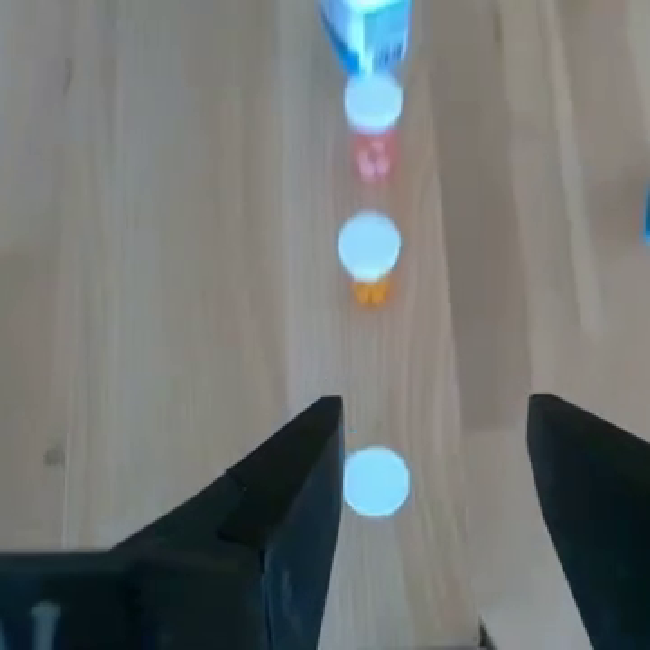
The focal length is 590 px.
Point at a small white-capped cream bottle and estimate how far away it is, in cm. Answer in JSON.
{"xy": [376, 479], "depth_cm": 23.0}
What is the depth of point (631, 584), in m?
0.072
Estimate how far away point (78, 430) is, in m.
0.293
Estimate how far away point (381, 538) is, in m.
0.282
